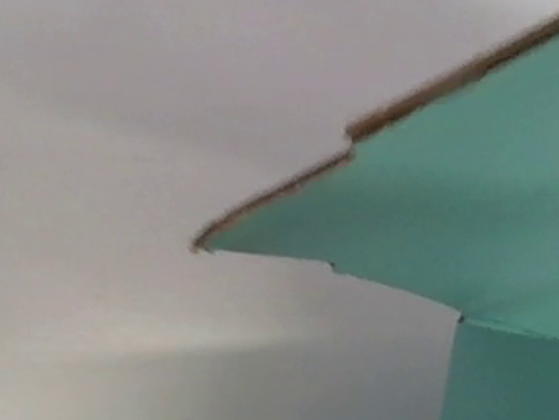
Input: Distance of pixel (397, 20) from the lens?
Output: Around 28.6cm.
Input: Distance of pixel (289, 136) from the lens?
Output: Around 24.4cm.
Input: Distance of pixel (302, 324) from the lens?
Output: Around 23.1cm.
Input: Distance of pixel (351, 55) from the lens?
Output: Around 26.8cm.
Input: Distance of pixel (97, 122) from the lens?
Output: Around 20.8cm.
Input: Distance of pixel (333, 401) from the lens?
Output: Around 23.1cm.
